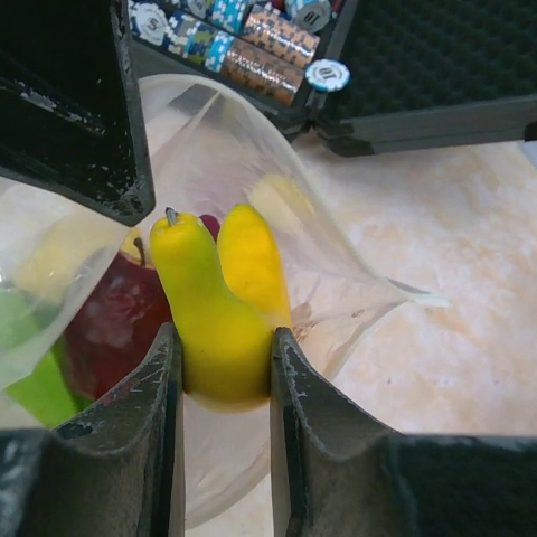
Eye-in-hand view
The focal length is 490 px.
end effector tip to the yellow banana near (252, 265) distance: 2.3 centimeters.
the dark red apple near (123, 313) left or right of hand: Left.
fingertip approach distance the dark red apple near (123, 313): 6.0 centimeters.
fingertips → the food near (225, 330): 2.3 centimeters.
